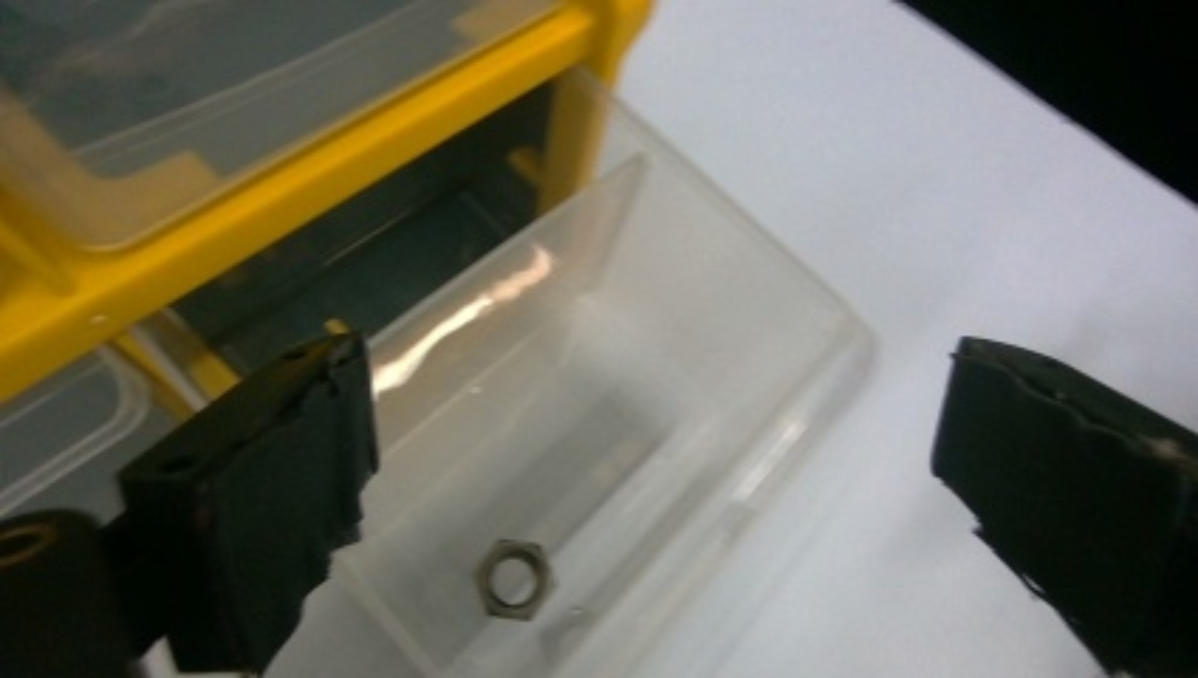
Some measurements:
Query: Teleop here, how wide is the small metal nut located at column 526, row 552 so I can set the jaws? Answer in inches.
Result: 0.8 in
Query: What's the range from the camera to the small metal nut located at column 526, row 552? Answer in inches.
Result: 6.8 in
